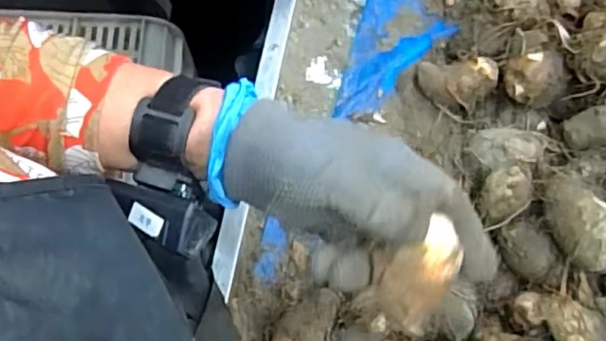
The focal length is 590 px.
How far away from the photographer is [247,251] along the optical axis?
499 millimetres

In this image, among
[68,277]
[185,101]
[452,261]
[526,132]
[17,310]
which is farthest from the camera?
[526,132]

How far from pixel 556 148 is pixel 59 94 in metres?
0.374

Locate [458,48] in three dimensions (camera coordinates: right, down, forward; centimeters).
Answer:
(13.7, -10.7, 54.1)

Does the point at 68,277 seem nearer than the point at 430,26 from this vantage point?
Yes

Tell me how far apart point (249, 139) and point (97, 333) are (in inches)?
4.82

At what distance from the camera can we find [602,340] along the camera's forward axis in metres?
0.388

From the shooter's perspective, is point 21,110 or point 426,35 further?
point 426,35

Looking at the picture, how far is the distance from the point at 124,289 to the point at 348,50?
37.3 centimetres

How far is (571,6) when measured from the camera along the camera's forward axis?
54.4cm

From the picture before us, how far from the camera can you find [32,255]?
8.74 inches

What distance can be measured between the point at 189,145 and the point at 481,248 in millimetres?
163

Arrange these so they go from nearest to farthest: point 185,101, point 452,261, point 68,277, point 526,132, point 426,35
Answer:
point 68,277, point 452,261, point 185,101, point 526,132, point 426,35

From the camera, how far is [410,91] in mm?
568

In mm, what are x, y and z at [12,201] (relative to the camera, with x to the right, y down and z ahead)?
(-115, 12, 227)

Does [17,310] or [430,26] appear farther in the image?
[430,26]

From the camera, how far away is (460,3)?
1.898 feet

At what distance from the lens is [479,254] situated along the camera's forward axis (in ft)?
1.007

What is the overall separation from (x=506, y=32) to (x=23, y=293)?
0.452 meters

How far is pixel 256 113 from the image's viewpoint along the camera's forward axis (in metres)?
0.310

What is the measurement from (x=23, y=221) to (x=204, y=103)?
12.6cm

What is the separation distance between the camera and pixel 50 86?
327 millimetres

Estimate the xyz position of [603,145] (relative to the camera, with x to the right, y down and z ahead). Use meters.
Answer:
(0.228, -0.018, 0.467)
